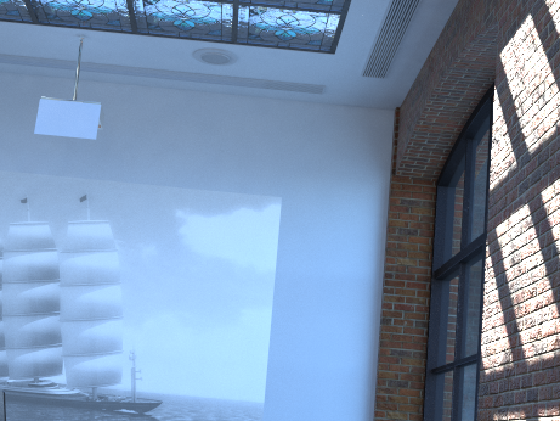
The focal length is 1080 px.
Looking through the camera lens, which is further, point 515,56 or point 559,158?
point 515,56

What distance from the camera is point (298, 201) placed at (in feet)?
31.1

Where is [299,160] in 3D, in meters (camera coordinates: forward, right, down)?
(9.57, 0.17, -0.44)

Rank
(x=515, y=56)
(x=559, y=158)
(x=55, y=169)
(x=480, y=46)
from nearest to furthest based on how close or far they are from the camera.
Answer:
(x=559, y=158) < (x=515, y=56) < (x=480, y=46) < (x=55, y=169)

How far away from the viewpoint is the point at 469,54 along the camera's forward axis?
7.11 metres

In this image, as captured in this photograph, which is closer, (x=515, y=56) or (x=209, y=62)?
(x=515, y=56)

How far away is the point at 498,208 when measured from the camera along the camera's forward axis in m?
5.52

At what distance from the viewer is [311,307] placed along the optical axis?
930 centimetres

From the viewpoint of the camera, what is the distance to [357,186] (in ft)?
31.3

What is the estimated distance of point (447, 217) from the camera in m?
9.29

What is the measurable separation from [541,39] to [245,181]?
15.5ft

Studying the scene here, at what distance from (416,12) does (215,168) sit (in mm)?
2636

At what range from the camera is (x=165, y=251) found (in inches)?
367

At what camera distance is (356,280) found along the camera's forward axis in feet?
30.7

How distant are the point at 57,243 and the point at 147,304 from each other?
94 cm

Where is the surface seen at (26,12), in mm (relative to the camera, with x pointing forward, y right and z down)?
(8223, -1930, -1498)

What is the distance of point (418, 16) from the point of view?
7.66 metres

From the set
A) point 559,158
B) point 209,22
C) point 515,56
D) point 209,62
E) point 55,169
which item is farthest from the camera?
point 55,169

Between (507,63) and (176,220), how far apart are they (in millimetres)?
4352

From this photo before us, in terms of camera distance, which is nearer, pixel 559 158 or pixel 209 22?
pixel 559 158

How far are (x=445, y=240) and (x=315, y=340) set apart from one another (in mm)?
1409

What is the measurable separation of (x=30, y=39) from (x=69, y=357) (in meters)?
2.65

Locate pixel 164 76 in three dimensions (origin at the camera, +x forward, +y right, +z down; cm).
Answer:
(929, -99, -115)
